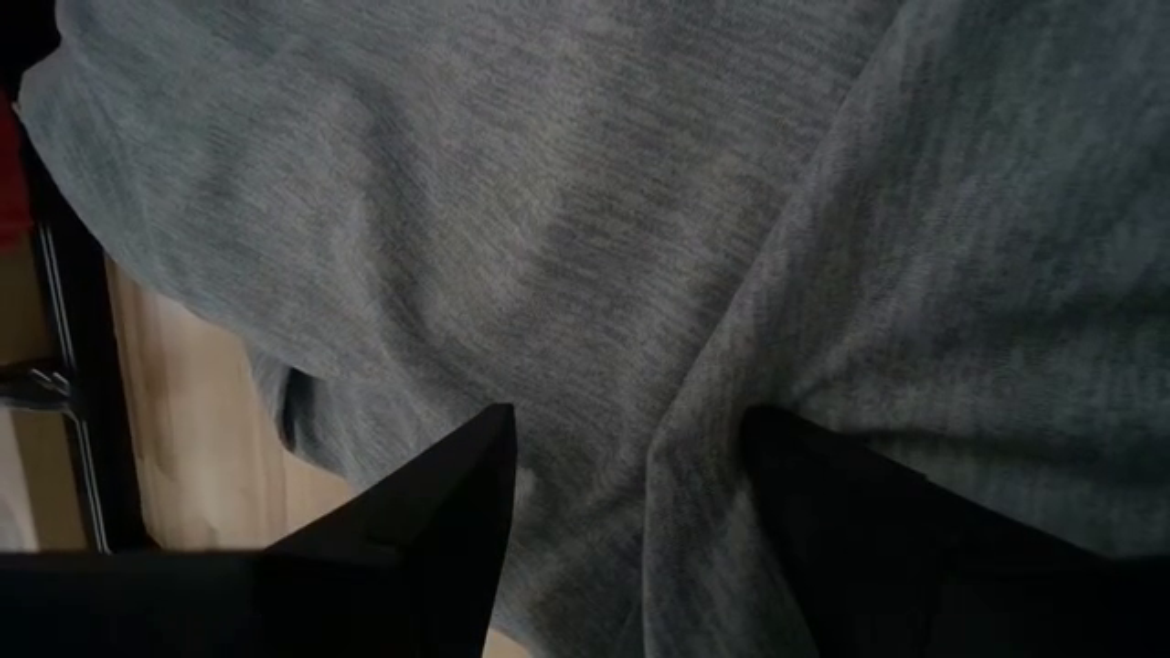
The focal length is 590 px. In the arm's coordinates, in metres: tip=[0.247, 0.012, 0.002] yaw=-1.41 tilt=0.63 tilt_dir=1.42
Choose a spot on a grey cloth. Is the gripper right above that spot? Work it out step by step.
Grey cloth: pixel (631, 216)
Where the gripper would land: (648, 436)
Offset right in the picture: about -0.006 m
Offset up in the picture: about 0.040 m
Picture right, in the arm's axes = (cos(yaw), sin(yaw)) = (cos(-1.41), sin(-1.41)) = (0.160, -0.987)
Picture up, in the arm's axes = (-sin(yaw), cos(yaw)) = (0.987, 0.160)
Move = offset right * picture right + offset up * picture up = -0.006 * (0.160, -0.987) + 0.040 * (0.987, 0.160) = (0.039, 0.012) m
Goal = tip + move = (0.247, 0.012) + (0.039, 0.012) = (0.286, 0.024) m
Length of the move = sqrt(0.039^2 + 0.012^2) = 0.041 m
Lined up (within 0.02 m)? 0.041 >= 0.02, so no
